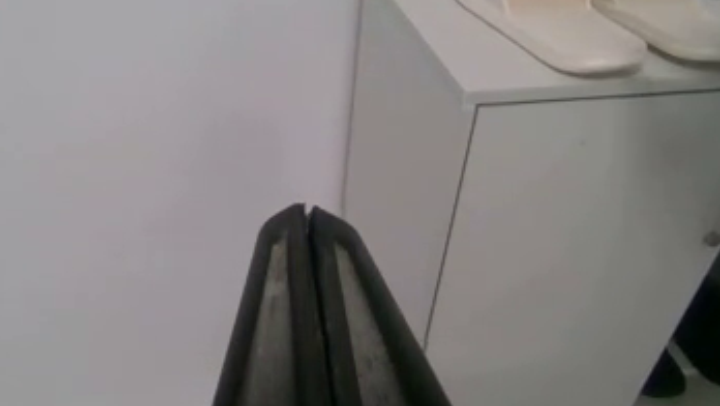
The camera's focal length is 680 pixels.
1. Measure the cabinet @ (586, 251) to the point at (692, 357), straight line. I need it in millimetres. Roughly is fine. Leave out the unit.
354
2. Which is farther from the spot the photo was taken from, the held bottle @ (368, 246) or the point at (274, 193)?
not found
